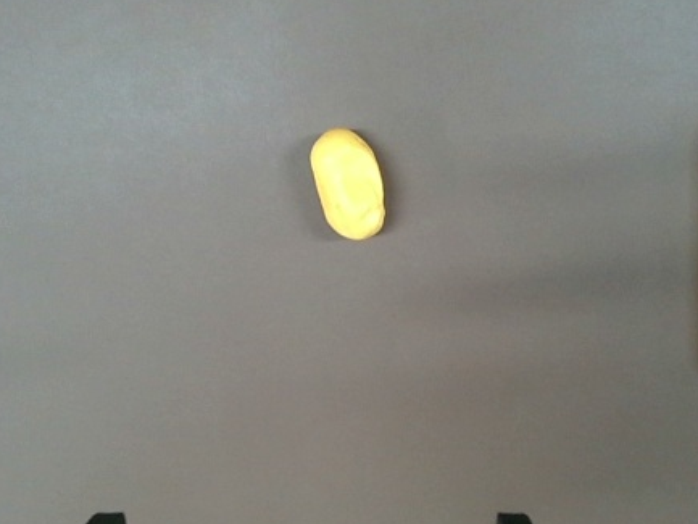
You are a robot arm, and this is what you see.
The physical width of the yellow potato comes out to 5.3 cm.
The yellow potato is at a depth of 50.6 cm.
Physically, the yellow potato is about 9.2 cm in length.
